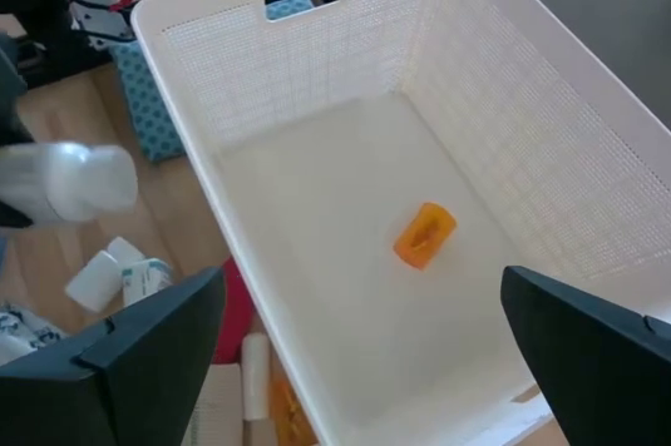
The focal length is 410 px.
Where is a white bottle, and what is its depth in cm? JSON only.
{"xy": [67, 182], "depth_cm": 28.7}
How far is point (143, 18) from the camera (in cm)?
29.8
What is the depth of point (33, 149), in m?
0.29
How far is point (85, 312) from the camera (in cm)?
41.5
